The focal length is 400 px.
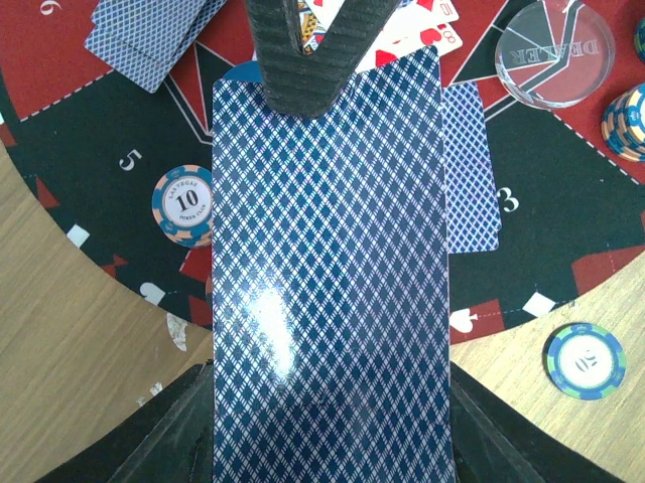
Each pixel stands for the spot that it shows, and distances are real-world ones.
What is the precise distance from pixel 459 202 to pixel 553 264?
61 millimetres

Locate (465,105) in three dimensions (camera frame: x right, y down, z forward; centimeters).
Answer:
(8.0, -7.8, 21.9)

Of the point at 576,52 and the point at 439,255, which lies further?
the point at 576,52

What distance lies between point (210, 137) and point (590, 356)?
242mm

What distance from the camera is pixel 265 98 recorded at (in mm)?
91

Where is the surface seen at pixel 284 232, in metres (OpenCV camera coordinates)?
(-0.008, -0.003, 0.085)

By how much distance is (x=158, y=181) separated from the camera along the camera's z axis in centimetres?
23.2

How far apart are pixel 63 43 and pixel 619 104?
32.4 centimetres

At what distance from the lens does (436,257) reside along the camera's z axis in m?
0.08

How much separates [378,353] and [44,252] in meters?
0.24

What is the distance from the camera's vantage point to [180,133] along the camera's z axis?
0.23m

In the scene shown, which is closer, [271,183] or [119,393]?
[271,183]

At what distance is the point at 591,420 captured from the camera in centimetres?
20.6

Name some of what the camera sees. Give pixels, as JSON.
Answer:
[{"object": "clear dealer button", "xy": [554, 52]}]

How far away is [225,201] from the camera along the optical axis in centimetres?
8.6

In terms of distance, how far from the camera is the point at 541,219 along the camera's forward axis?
21.4 cm

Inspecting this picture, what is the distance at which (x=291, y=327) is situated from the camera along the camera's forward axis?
84 millimetres

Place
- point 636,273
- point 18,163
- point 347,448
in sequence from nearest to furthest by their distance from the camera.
point 347,448 < point 636,273 < point 18,163
